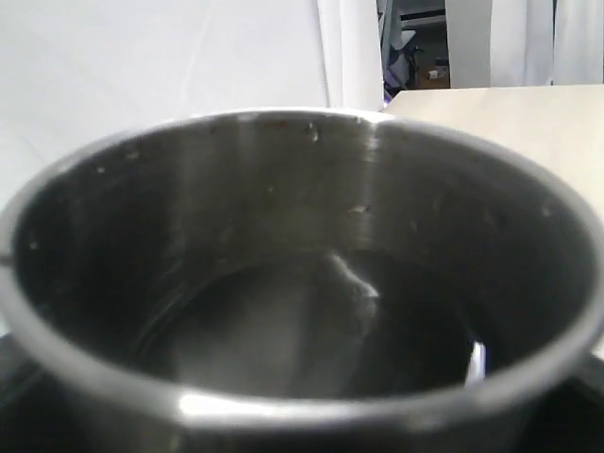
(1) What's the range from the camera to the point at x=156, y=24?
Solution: 44.1 centimeters.
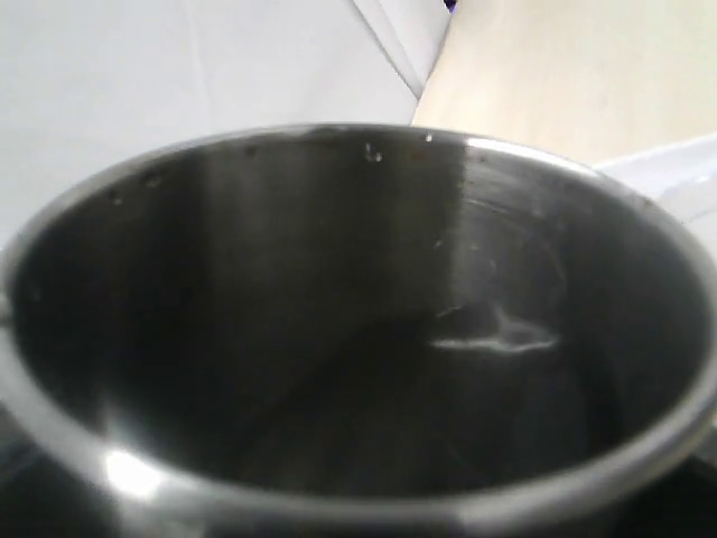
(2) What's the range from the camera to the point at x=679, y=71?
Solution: 42.7 centimeters.
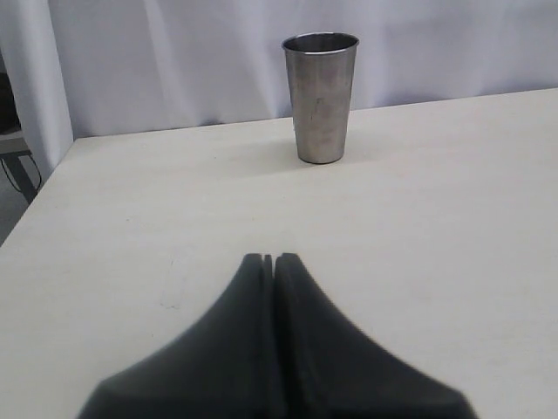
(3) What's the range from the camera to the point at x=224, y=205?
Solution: 48.7 centimeters.
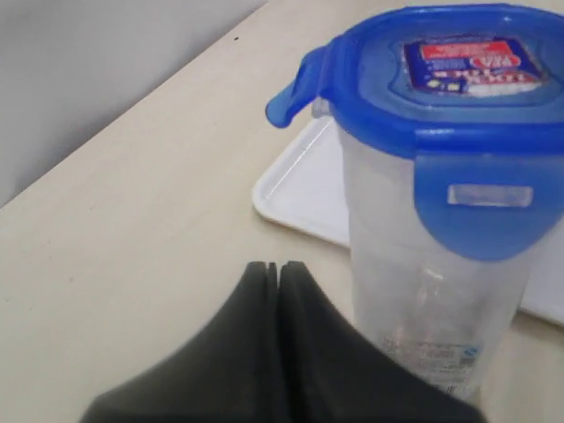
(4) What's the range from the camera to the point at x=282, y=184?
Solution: 36.4 centimeters.
